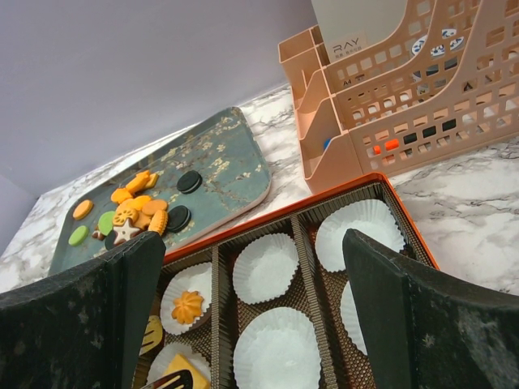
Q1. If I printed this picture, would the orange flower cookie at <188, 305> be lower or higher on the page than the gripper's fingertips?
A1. Lower.

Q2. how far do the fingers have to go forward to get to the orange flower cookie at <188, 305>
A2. Roughly 6.7 centimetres.

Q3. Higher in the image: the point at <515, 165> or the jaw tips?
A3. The point at <515, 165>.

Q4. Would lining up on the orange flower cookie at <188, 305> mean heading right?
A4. No.

